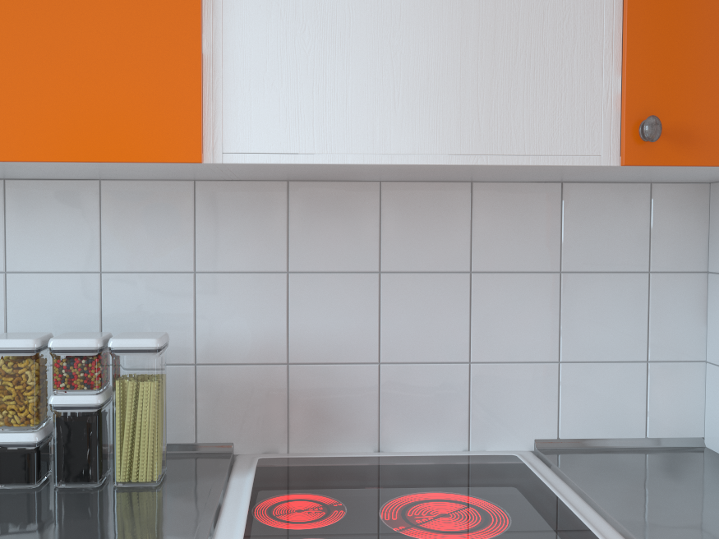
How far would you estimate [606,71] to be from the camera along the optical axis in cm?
115

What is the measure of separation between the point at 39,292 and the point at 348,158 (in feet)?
2.38

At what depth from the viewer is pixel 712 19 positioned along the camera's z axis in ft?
3.76

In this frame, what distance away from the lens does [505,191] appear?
150cm

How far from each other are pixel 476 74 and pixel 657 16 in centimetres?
29

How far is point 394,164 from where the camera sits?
3.70 ft

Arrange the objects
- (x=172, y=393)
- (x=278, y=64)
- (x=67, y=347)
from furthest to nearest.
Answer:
1. (x=172, y=393)
2. (x=67, y=347)
3. (x=278, y=64)

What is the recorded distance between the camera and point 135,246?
144cm

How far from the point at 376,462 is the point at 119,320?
58 cm

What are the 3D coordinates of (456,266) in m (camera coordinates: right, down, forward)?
(0.20, -0.01, 1.50)

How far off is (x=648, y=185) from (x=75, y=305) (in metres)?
1.19

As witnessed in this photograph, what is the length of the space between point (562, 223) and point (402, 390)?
48cm

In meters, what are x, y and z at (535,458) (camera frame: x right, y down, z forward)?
(0.35, 0.38, 1.46)

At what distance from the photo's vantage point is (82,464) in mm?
1246

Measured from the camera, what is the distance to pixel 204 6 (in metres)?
1.09

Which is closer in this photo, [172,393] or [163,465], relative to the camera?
[163,465]

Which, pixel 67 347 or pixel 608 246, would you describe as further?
pixel 608 246

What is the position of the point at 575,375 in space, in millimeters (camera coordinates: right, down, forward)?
(447, 220, 1530)

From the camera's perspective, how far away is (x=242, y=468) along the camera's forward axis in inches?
54.2

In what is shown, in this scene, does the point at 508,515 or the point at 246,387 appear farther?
the point at 246,387

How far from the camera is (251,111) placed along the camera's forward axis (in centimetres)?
111

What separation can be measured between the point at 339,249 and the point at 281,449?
1.40 feet

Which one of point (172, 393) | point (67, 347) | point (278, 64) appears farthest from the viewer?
point (172, 393)
